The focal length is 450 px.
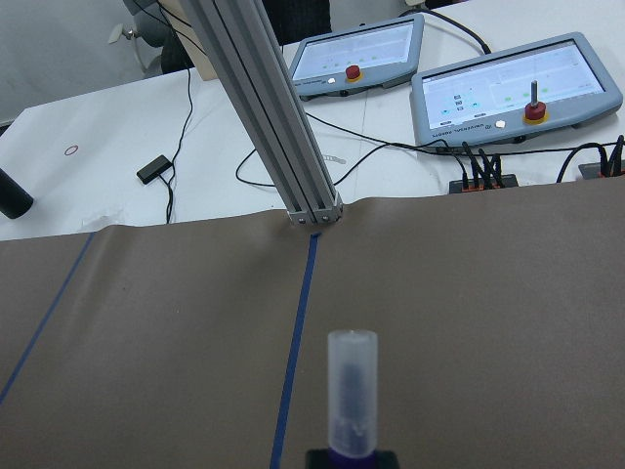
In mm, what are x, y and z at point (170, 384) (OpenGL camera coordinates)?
(-161, -172, -511)

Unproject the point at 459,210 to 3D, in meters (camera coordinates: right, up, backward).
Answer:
(0.174, 0.026, -0.533)

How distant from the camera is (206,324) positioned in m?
0.55

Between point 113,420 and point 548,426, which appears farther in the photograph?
point 113,420

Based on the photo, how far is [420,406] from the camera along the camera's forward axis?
0.41 metres

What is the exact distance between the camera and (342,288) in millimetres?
518

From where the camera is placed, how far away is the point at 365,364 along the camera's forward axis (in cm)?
13.9

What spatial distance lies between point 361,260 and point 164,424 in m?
0.28

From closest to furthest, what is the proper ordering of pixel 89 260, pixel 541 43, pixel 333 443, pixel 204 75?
pixel 333 443 < pixel 89 260 < pixel 541 43 < pixel 204 75

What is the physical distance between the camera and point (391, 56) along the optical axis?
3.059 feet

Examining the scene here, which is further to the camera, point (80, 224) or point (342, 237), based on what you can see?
point (80, 224)

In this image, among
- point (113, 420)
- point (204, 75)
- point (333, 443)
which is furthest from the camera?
point (204, 75)

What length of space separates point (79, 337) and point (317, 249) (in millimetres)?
343

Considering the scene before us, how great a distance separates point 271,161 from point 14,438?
1.477 ft

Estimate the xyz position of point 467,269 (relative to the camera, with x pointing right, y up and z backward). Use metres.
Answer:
(0.165, -0.039, -0.482)

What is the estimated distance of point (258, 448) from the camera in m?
0.43

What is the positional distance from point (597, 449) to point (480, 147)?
48.8 centimetres

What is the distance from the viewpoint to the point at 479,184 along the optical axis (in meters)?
0.66

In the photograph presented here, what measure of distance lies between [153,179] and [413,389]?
2.498 feet

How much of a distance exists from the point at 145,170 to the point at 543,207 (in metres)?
0.81

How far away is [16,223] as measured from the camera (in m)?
1.05

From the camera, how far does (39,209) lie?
105.9 cm

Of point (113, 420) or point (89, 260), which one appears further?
point (89, 260)
